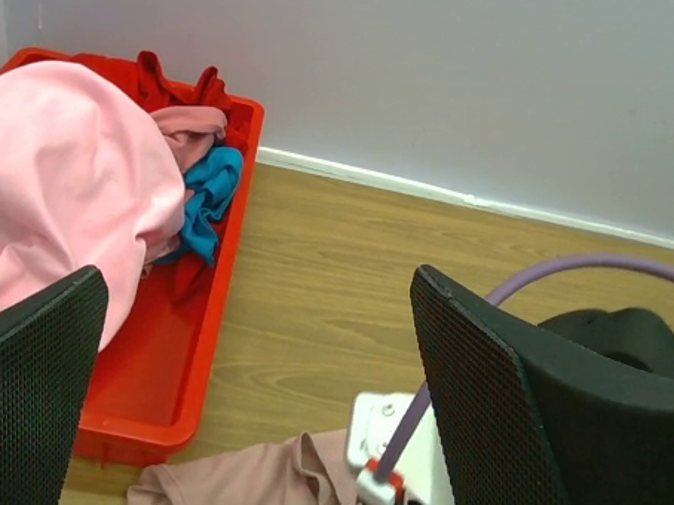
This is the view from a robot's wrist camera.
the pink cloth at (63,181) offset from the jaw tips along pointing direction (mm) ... 216
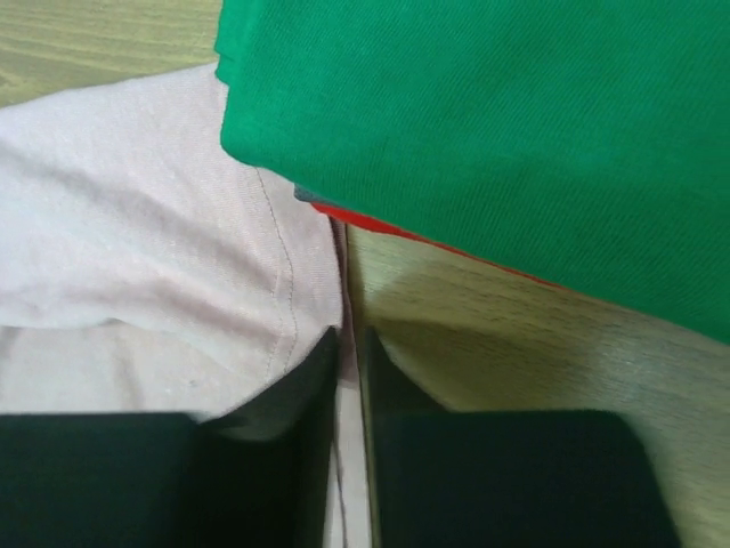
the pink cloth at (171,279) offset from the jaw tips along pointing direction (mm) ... 41
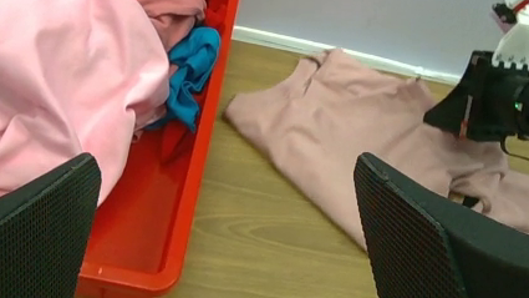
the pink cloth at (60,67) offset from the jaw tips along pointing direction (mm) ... 212
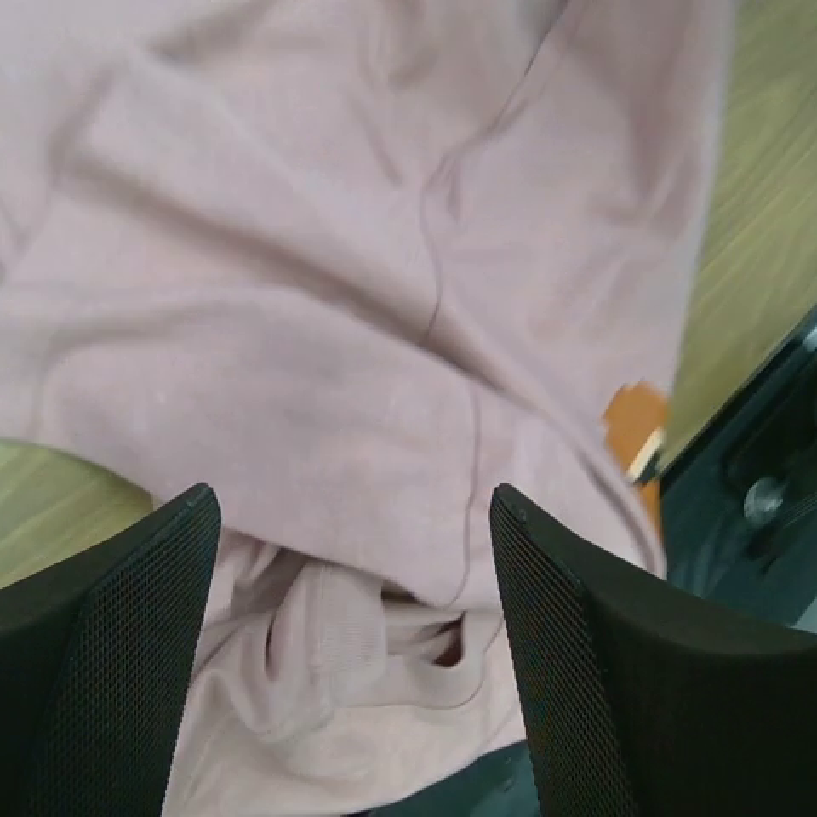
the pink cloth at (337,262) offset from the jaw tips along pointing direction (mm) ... 135
